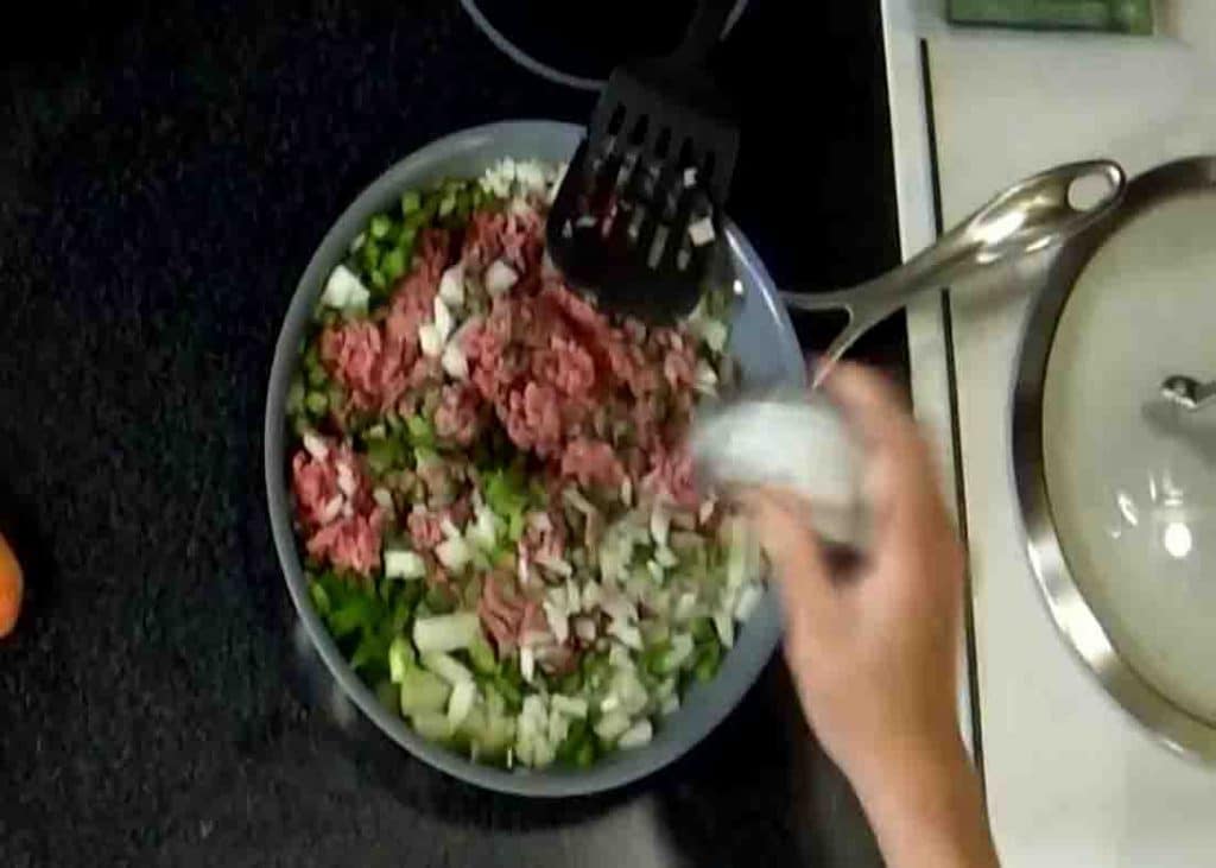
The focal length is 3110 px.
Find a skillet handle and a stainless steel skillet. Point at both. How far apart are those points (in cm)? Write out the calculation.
Skillet handle: at (979, 245), depth ≈ 145.9 cm
Stainless steel skillet: at (758, 363), depth ≈ 149.9 cm
Gap across the image ≈ 11.6 cm
Depth gap = 149.9 − 145.9 = 4.0 cm
Distance = √(gap across the image² + depth gap²) = √(11.6² + 4.0²) = 12.3 cm
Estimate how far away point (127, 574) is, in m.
1.47
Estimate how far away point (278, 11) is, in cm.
152.6
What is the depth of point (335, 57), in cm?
152.8
